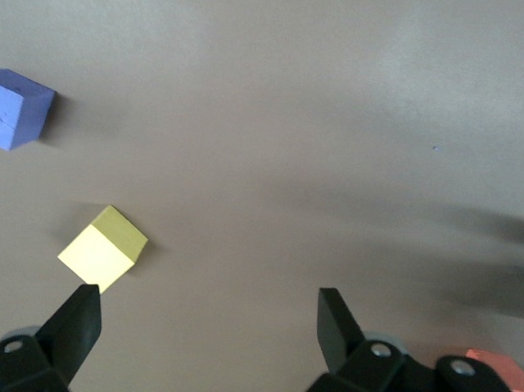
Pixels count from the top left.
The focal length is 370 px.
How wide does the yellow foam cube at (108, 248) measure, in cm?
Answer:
8.0
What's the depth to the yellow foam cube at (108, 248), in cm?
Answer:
40.2
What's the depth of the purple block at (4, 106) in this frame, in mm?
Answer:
361
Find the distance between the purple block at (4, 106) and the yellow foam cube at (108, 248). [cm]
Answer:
17.8
